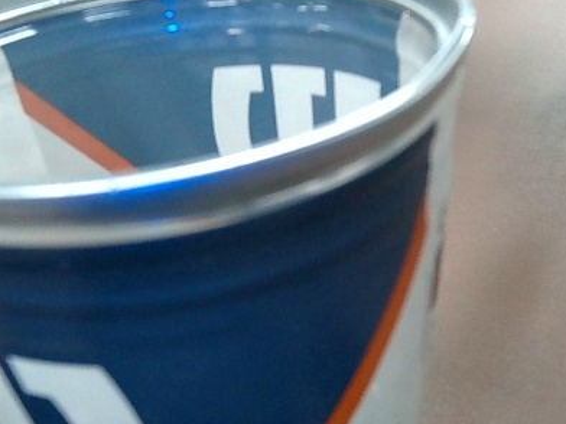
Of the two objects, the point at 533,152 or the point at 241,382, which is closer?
the point at 241,382

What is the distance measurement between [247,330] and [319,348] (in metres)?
0.01

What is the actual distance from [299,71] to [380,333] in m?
0.07

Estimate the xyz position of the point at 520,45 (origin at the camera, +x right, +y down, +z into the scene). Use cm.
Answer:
(26.1, -18.2, 62.3)

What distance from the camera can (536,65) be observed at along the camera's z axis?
57.0 centimetres

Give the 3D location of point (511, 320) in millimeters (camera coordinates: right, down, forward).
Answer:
(124, 59, 294)

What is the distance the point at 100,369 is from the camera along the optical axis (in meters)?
0.07

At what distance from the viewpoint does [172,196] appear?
0.06 meters

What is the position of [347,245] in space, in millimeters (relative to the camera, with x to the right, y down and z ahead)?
(9, 5, 75)

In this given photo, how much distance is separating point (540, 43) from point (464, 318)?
43.9 cm

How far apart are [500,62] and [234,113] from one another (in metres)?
0.52

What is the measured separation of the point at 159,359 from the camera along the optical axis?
7.3 centimetres

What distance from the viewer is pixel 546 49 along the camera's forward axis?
602 millimetres

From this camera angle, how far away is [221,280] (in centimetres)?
7.0

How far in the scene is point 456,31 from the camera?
0.09m

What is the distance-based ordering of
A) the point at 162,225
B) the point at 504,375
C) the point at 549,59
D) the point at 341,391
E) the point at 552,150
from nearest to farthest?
1. the point at 162,225
2. the point at 341,391
3. the point at 504,375
4. the point at 552,150
5. the point at 549,59

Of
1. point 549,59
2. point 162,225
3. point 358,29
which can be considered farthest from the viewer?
point 549,59

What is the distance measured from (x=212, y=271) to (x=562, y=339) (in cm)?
26.6

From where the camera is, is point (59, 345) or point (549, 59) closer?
point (59, 345)

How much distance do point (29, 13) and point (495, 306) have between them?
26.5 cm

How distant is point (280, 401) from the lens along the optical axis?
0.263 feet

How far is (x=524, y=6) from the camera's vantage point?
0.73 meters

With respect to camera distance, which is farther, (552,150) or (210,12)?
(552,150)
